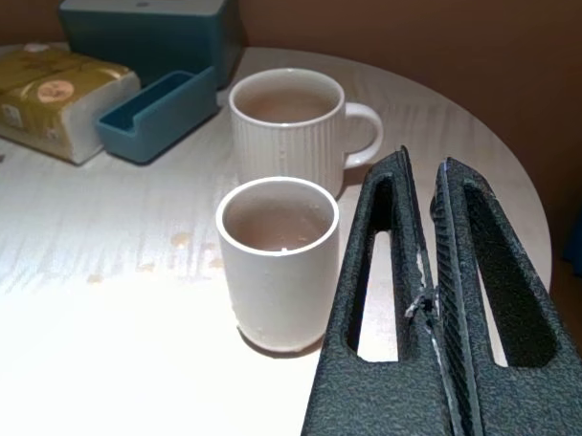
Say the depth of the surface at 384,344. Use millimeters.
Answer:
approximately 418mm
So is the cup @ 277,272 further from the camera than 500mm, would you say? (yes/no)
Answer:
no
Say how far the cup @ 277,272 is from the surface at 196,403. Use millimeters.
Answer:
approximately 114mm
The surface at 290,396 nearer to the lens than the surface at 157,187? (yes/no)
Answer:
yes
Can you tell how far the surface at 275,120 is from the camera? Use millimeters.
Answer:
approximately 555mm
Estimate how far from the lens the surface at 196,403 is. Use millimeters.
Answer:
approximately 407mm
